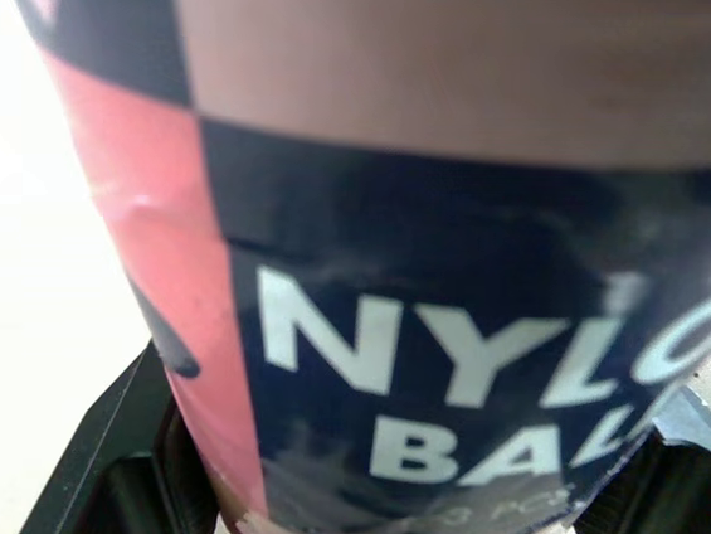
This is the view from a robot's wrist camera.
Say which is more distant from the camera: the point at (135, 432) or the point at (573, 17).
The point at (135, 432)
